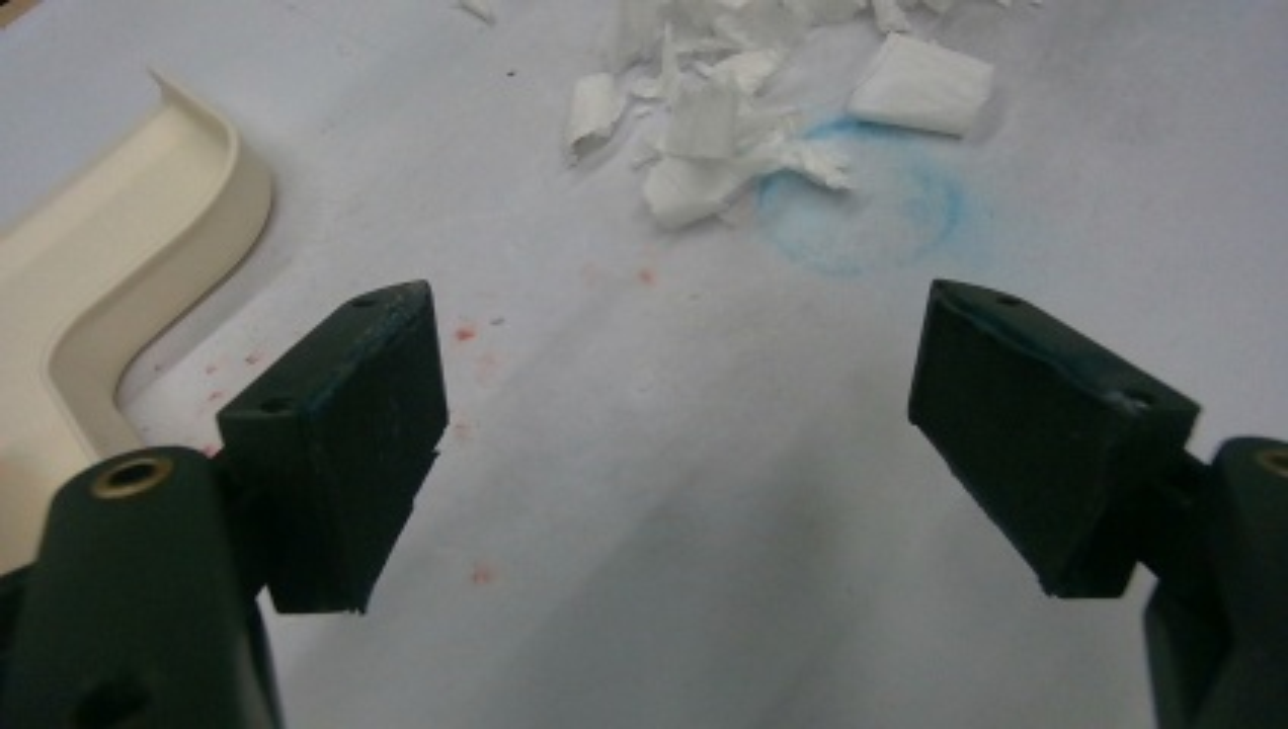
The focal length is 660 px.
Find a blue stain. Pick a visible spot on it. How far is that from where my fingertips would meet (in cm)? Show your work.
Where the fingertips would meet: pixel (673, 336), depth ≈ 10.8 cm
Blue stain: pixel (846, 235), depth ≈ 14.9 cm
Ahead = object depth - fingertip depth = 14.9 - 10.8 = 4.1 cm
Right of the fingertips ≈ 4.1 cm
Down from the fingertips ≈ -2.5 cm
Total distance = √(ahead² + right² + down²) = √(4.1² + 4.1² + (-2.5)²) = 6.3 cm
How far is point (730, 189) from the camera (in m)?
0.15
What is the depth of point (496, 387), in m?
0.15
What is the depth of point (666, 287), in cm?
15.2
